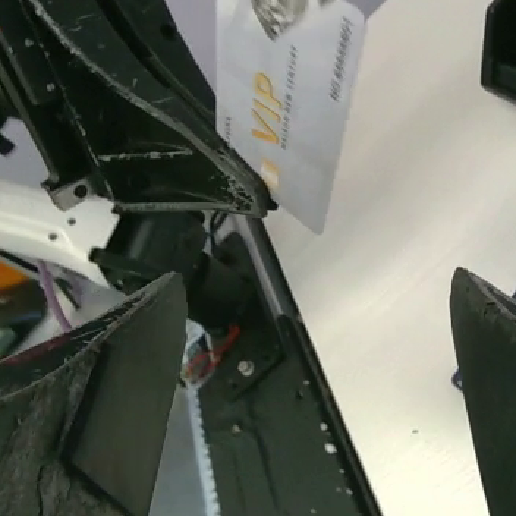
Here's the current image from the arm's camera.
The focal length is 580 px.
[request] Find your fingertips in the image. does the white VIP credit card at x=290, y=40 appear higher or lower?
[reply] The white VIP credit card at x=290, y=40 is higher in the image.
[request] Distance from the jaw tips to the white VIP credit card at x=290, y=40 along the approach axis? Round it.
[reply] 6 cm in the pointing direction.
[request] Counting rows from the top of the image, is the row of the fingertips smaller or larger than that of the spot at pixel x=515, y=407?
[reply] The row number is smaller for the fingertips.
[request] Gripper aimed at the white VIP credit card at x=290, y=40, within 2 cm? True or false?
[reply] False.
